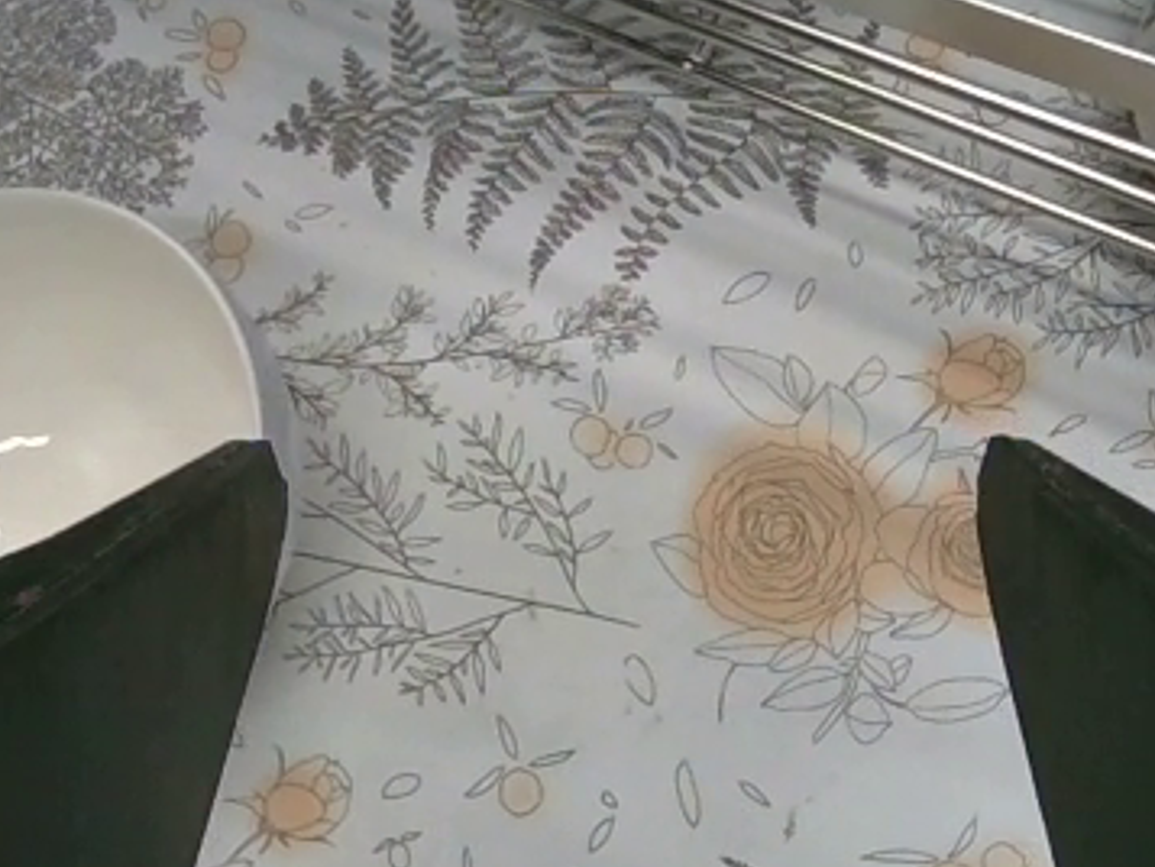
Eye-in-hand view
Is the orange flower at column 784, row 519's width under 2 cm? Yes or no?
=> No.
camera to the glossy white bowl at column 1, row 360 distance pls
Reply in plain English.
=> Approximately 28.5 cm.
